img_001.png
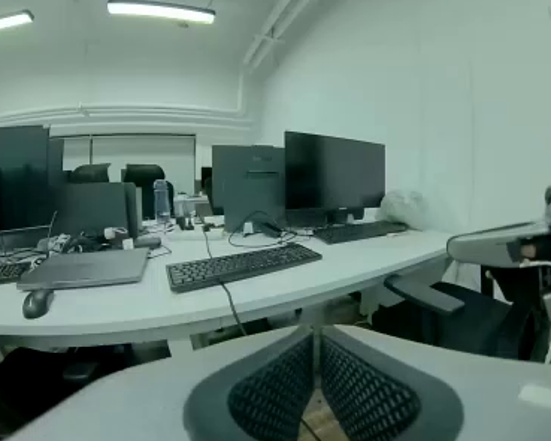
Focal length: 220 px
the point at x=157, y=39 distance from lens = 2.61m
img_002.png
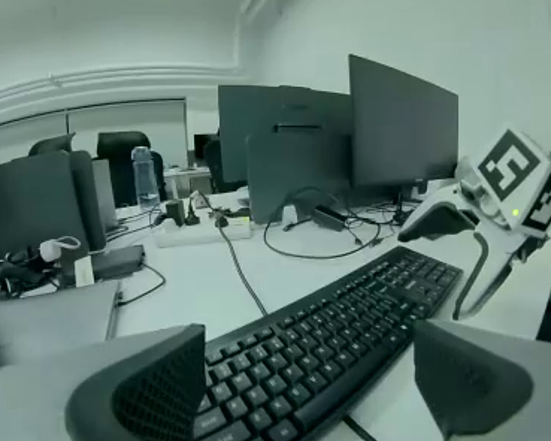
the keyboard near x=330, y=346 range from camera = 0.21m
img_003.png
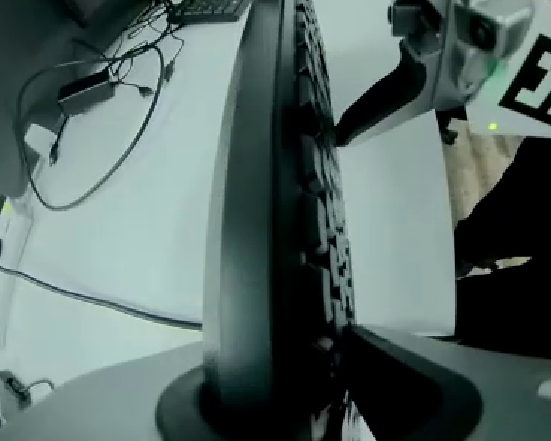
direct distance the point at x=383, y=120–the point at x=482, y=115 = 0.07m
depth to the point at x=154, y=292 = 0.20m
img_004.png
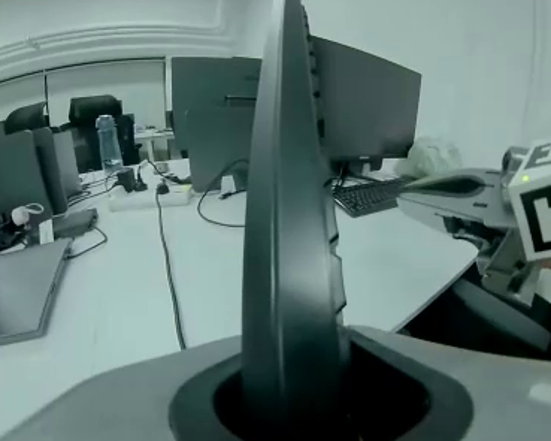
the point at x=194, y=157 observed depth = 0.61m
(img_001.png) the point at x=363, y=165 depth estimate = 1.10m
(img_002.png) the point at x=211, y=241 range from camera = 0.55m
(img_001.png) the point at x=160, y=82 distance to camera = 2.87m
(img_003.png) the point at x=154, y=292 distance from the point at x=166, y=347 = 0.05m
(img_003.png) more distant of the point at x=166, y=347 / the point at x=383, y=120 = The point at x=166, y=347
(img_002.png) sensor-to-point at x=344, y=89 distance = 1.57m
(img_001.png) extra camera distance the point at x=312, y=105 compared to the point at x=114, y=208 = 1.35m
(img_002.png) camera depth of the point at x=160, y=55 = 2.33m
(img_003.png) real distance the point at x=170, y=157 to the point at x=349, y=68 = 0.23m
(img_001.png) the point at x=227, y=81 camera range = 3.23m
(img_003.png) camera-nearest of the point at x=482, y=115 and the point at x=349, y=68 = The point at x=482, y=115
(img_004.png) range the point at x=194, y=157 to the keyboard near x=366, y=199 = 0.50m
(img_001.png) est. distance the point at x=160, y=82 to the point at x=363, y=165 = 3.26m
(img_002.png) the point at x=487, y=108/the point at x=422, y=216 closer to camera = The point at x=422, y=216
